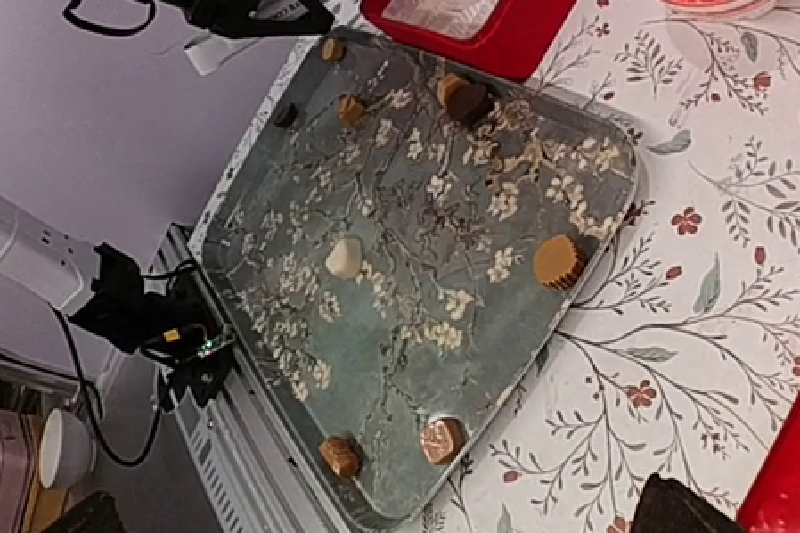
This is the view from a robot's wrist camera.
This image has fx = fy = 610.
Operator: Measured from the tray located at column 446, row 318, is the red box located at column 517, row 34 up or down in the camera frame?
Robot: up
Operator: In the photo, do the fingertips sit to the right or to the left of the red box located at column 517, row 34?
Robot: left
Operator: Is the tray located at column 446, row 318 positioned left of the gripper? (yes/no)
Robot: no
